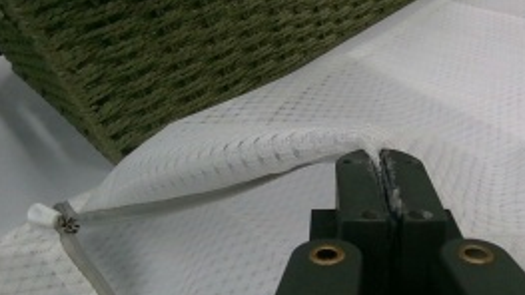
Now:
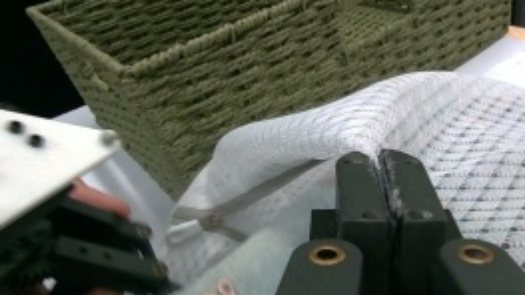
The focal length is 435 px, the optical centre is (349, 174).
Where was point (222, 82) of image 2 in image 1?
[129, 6]
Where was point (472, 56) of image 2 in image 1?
[411, 0]
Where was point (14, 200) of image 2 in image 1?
out of view
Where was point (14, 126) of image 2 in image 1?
out of view
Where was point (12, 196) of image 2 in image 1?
out of view
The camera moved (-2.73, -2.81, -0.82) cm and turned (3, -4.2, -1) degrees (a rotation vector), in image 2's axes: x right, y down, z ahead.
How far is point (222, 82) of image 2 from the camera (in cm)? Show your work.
Match in image 1: (129, 6)
Lens distortion: small
Without the rotation = (129, 6) rotated by (-3, 4.2, 1) degrees = (174, 33)
Disparity in y = 33 - 82 = -49 px
Pixels from centre = 33 - 174 = -141 px
Depth = (focal length * move down - pixels from centre * move ahead) / disparity = (435 * (-2.81) - (-141) * (-0.82)) / (-49) = (-1222.35 - 115.62) / (-49) = -1337.97 / (-49) = 27.3 cm
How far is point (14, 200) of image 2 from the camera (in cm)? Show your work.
Match in image 1: out of view, so can't triangulate
Estimated depth ≈ 13.2 cm
